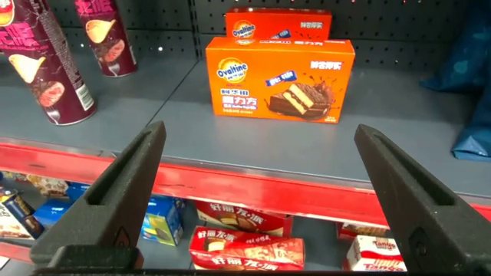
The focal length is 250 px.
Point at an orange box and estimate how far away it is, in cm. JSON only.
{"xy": [280, 77], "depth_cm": 32.5}
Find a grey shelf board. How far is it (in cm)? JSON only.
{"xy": [299, 149], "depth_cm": 31.3}
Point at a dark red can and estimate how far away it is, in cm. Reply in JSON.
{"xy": [33, 41], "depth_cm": 29.0}
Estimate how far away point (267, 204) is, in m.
0.29
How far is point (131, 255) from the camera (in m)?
0.06
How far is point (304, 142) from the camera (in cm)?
32.5
